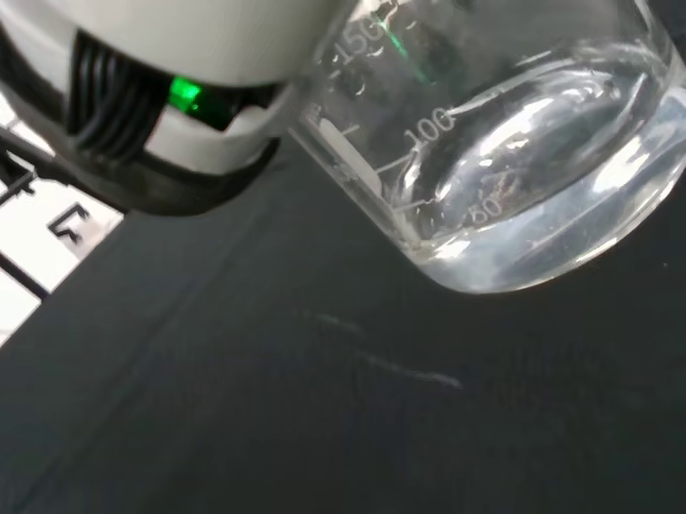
| range delta the surface at (138, 289) minus the surface at (435, 303) | 212mm |
| the surface at (225, 416) depth value | 349mm |
| camera distance the surface at (280, 215) minus the surface at (463, 338) | 210mm |
| the surface at (478, 299) range from camera | 317mm |
| the surface at (382, 411) z-depth | 292mm |
